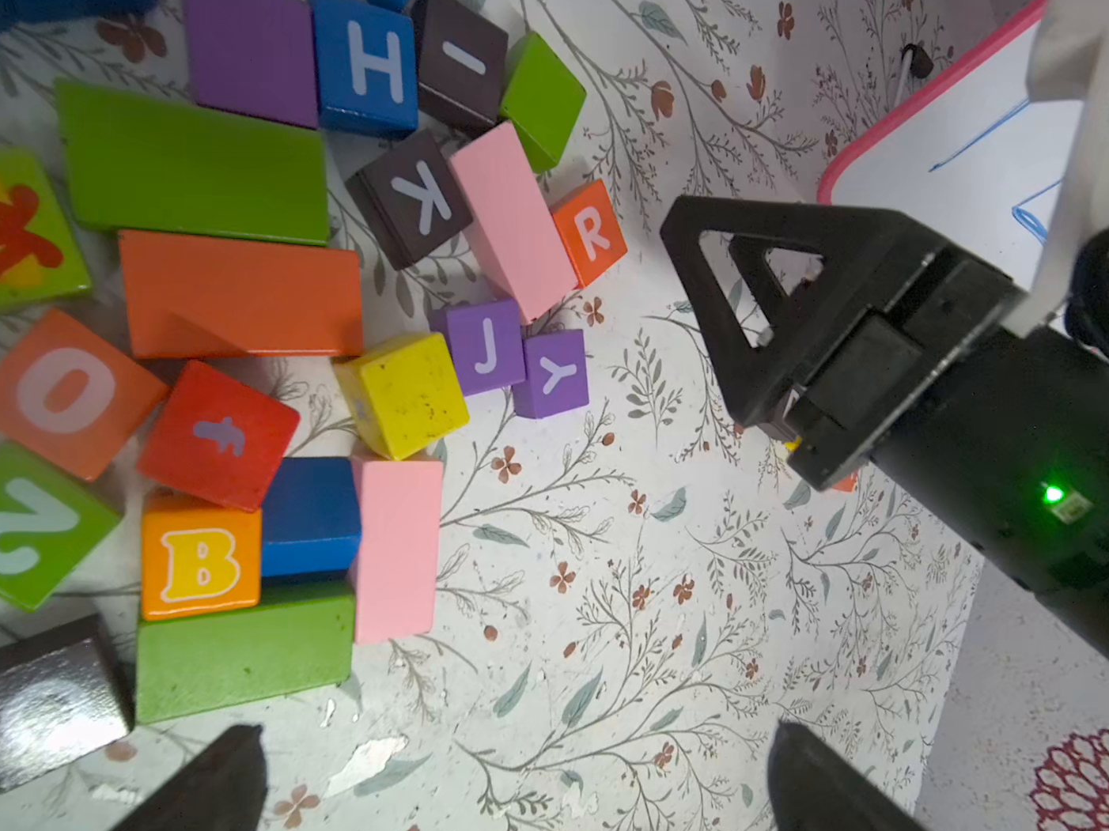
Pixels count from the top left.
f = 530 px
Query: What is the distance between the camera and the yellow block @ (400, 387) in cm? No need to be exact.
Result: 16cm
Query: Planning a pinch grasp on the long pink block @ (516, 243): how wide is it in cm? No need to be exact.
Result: 3cm
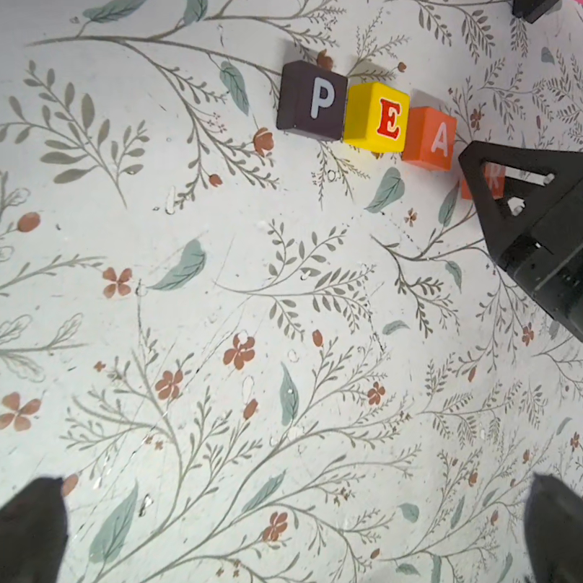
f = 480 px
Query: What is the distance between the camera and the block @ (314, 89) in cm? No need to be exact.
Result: 23cm
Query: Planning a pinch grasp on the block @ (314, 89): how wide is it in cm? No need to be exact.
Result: 3cm
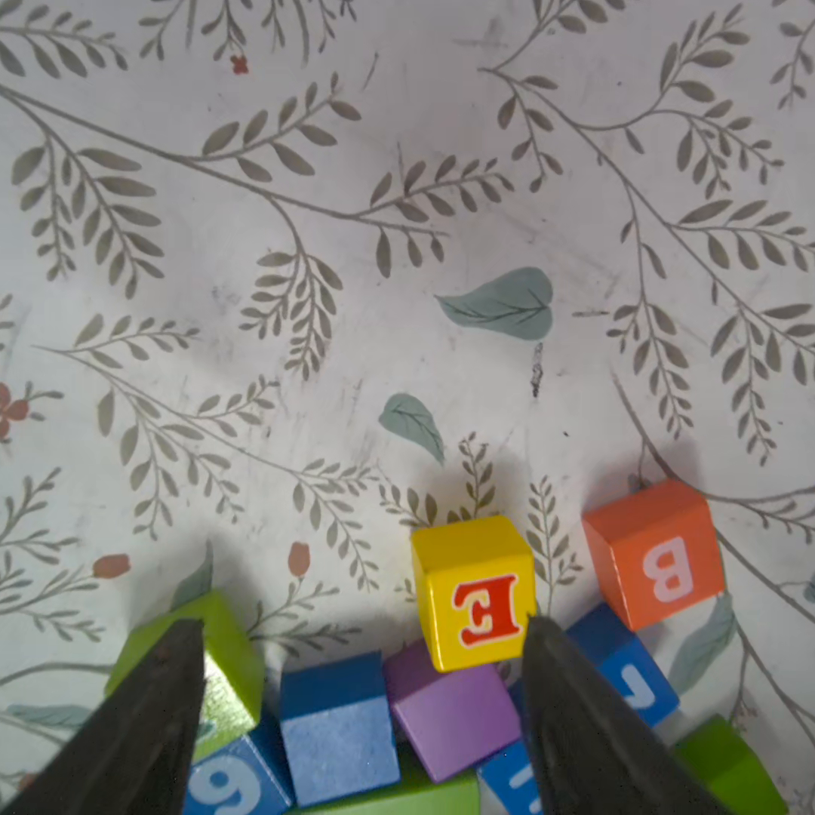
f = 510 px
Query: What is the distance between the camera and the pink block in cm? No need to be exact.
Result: 14cm
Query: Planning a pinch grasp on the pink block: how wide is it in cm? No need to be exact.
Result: 3cm
